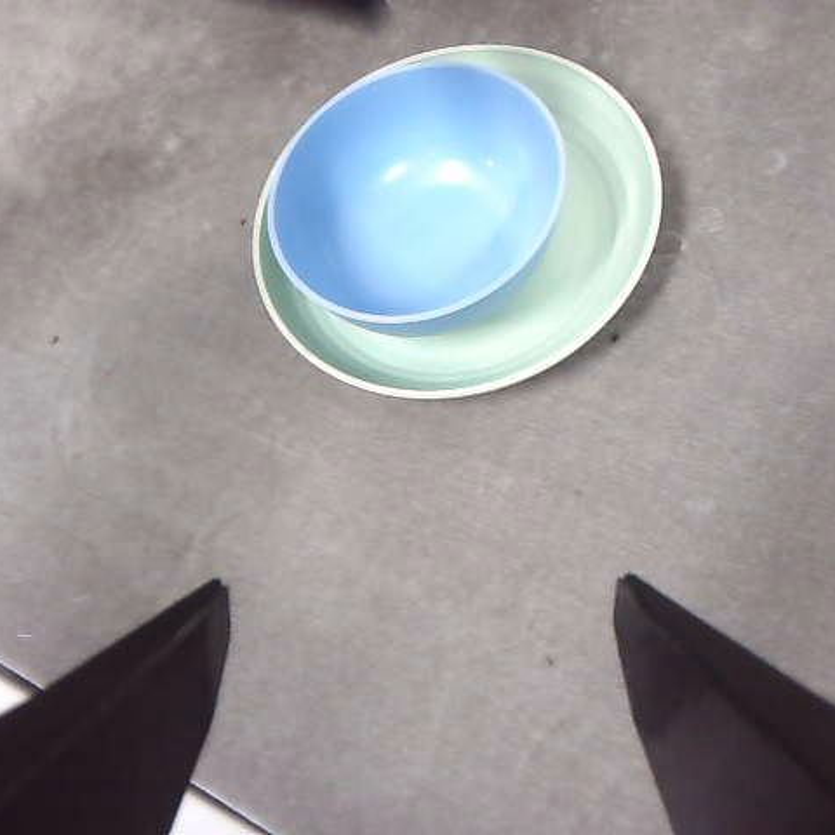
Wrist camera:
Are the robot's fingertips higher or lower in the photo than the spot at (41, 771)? higher
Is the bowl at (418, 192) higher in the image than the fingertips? yes
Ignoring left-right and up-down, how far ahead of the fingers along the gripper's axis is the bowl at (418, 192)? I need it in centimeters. 32.7
